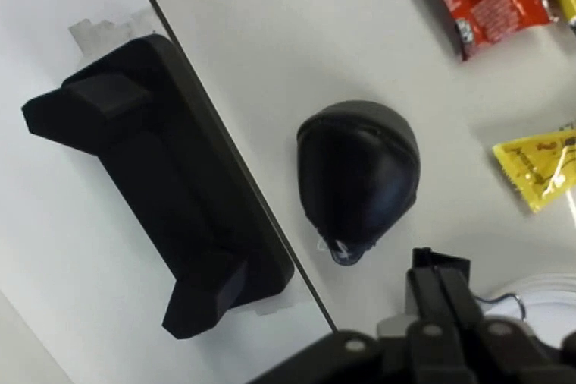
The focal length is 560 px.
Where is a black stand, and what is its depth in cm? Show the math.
Pixel: (175, 185)
Edges: (89, 65), (235, 307)
Size in pixels = √((235 − 89)² + (307 − 65)²) = 283 px
True size ≈ 12.9 cm
Depth = focal length × true size ÷ size in pixels = 560 × 12.9 ÷ 283 = 25.5 cm
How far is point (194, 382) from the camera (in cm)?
34.8
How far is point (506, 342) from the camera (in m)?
0.123
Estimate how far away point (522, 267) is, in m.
0.265
